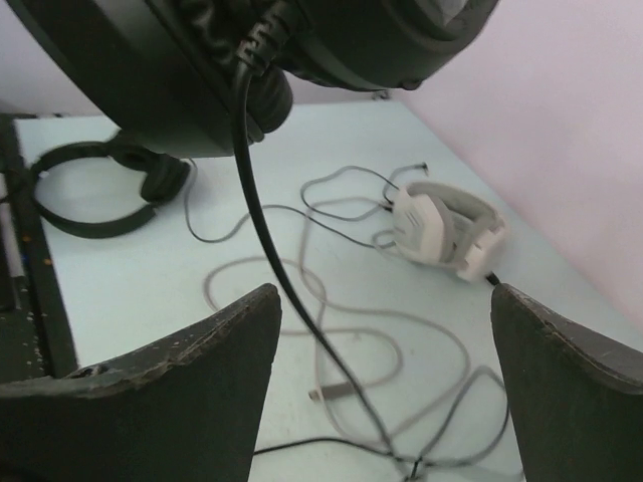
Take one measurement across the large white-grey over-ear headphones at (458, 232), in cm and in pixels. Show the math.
True span ~ 15.9 cm
Edges: (393, 209), (501, 248)
Span in pixels = sqrt((501 - 393)**2 + (248 - 209)**2) = 115 px
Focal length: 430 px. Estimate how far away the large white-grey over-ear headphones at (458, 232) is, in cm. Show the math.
Depth = focal length * true span / span in pixels = 430 * 15.9 / 115 = 59.5 cm
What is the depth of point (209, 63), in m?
0.12
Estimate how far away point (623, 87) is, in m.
0.63
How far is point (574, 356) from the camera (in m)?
0.08
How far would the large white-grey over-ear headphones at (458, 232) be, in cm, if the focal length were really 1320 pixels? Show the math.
Depth = focal length * true span / span in pixels = 1320 * 15.9 / 115 = 182.5 cm
